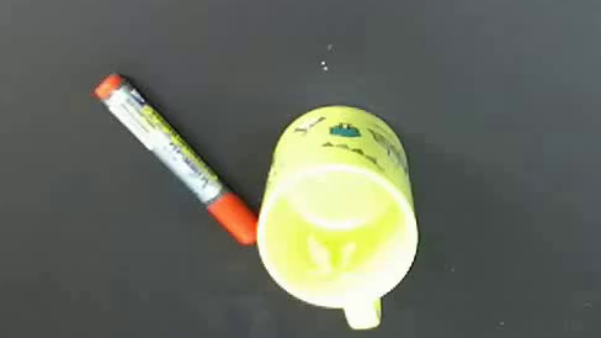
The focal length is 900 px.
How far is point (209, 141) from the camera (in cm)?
55.8
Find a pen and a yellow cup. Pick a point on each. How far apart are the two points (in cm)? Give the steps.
Pen: at (117, 93), depth ≈ 52.3 cm
Yellow cup: at (336, 218), depth ≈ 56.4 cm
Difference across the image ≈ 14.1 cm
Depth difference = 56.4 - 52.3 = 4.1 cm
Straight-line distance = sqrt(difference across the image^2 + depth difference^2) = sqrt(14.1^2 + 4.1^2) = 14.7 cm
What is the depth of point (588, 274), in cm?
62.0
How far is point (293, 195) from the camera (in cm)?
55.0
